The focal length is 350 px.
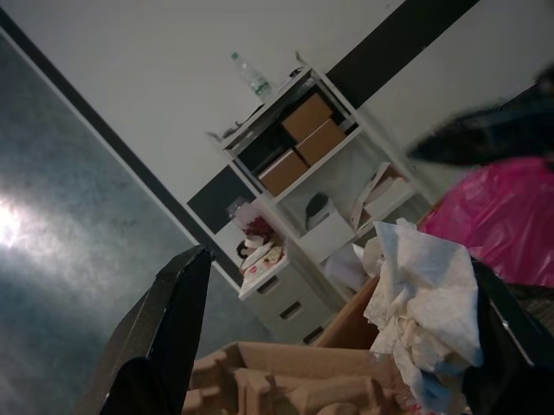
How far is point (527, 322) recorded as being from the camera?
70 mm

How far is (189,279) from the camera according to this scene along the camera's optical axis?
0.088 m

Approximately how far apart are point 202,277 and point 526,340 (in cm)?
7.5

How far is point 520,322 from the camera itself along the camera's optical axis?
7.0 centimetres

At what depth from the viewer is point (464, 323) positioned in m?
0.075

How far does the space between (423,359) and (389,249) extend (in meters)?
0.028

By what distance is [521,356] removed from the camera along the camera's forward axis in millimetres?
65

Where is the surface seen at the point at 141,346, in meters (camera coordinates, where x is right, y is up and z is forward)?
(-0.027, -0.027, 0.067)

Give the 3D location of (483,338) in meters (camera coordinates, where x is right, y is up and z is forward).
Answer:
(0.042, -0.028, 0.075)

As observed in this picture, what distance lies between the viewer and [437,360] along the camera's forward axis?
76mm

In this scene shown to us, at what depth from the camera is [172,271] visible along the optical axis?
0.287ft

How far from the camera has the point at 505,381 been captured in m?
0.068

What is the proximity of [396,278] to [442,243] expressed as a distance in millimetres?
15

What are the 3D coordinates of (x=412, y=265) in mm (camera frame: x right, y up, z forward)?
(32, -15, 89)

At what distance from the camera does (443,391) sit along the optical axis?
0.078 m

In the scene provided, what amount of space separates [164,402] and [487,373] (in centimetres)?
6.7
